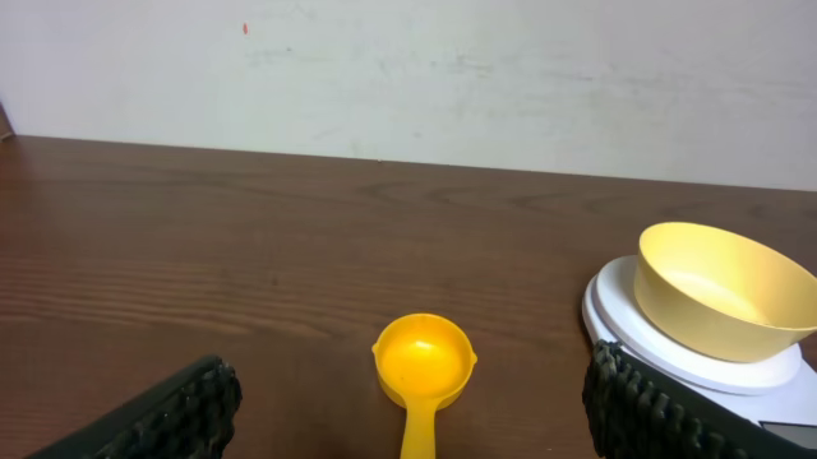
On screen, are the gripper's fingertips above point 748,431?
Yes.
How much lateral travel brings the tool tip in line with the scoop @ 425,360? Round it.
Right: 0.01 metres.
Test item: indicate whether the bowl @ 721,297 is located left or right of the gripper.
Right.
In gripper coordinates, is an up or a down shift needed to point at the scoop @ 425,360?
Down.
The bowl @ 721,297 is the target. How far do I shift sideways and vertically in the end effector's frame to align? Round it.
Right: 0.25 metres; down: 0.12 metres.
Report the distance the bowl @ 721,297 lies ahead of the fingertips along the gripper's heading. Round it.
Roughly 0.20 metres.
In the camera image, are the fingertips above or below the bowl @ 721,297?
Below.
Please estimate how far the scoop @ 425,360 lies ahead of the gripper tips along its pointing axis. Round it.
Roughly 0.15 metres.
